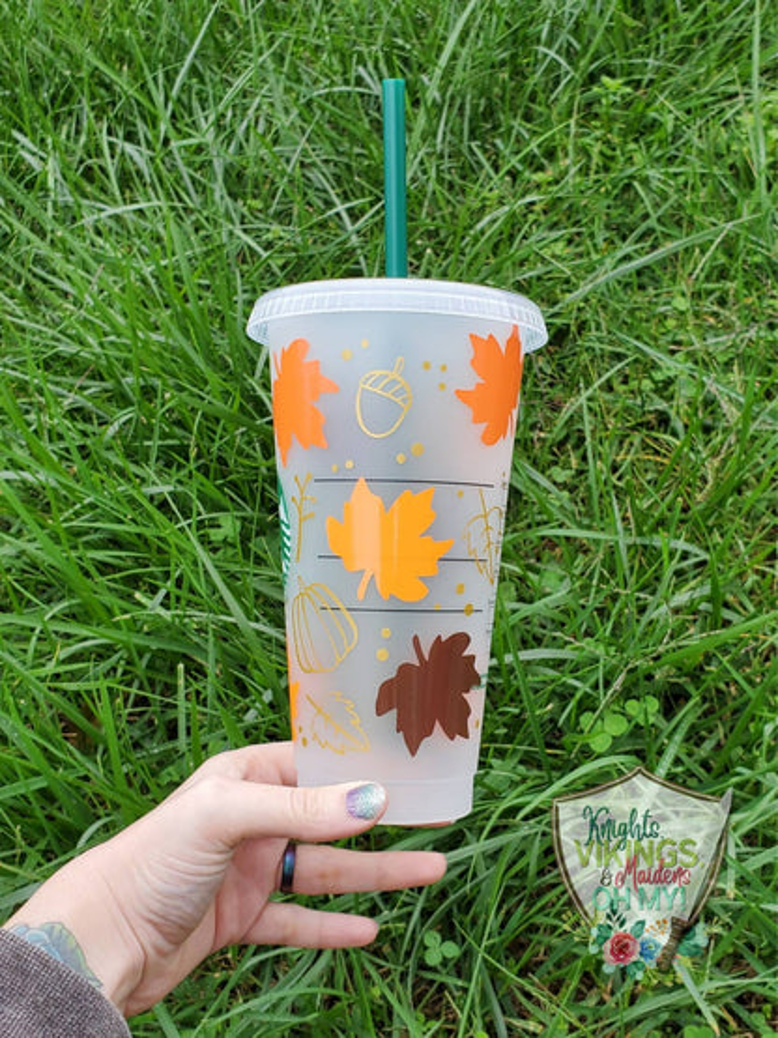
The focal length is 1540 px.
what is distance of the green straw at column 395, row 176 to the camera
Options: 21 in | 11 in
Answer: 21 in
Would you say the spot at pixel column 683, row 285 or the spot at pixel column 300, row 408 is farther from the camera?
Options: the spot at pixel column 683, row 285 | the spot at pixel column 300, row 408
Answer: the spot at pixel column 683, row 285
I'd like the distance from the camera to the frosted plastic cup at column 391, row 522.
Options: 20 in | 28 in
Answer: 20 in
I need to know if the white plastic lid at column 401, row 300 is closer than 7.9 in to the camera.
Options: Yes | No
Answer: No
